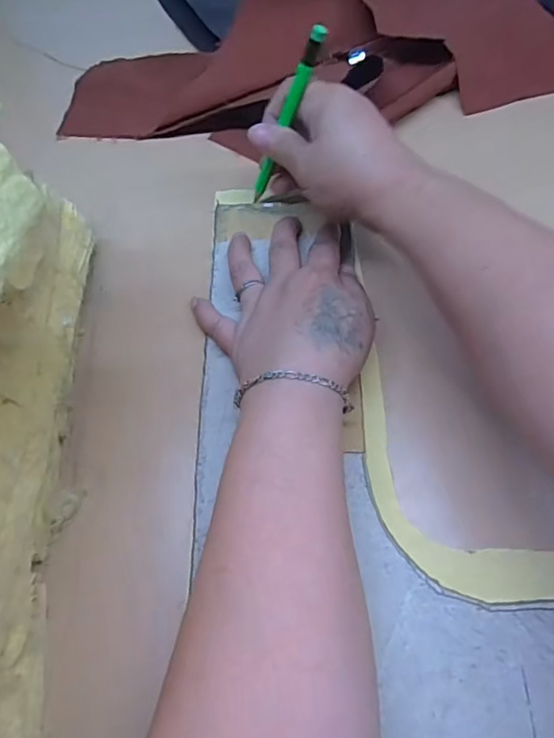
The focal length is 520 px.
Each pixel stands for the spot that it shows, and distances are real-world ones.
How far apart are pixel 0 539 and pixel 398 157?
0.852 feet

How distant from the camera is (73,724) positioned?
232 mm

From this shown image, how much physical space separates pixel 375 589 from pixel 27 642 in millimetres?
164

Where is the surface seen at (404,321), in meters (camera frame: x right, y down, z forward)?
(0.078, -0.029, 0.316)

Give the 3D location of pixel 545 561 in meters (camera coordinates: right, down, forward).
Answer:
(0.129, 0.093, 0.249)

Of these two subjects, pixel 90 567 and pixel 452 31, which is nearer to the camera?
pixel 90 567

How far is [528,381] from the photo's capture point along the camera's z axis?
0.683 feet

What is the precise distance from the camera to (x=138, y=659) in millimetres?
244

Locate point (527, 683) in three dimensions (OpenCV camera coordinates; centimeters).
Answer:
(11.0, 13.9, 22.8)

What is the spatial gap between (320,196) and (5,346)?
0.179m

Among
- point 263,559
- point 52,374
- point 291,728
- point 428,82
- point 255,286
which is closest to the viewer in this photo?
point 291,728

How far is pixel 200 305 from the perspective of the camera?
1.048 ft

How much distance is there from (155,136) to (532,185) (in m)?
0.282

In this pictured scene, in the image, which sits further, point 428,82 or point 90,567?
point 428,82

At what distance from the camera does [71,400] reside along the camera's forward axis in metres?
0.302

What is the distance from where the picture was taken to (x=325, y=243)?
32.1cm

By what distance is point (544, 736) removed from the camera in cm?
22.0

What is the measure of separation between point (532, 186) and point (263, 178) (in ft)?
0.633

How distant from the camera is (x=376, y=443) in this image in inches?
11.07

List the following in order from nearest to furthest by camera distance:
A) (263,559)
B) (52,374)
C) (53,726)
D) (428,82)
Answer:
1. (263,559)
2. (53,726)
3. (52,374)
4. (428,82)

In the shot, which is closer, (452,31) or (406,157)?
(406,157)

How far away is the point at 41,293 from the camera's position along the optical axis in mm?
283

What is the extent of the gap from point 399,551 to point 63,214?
0.881 ft
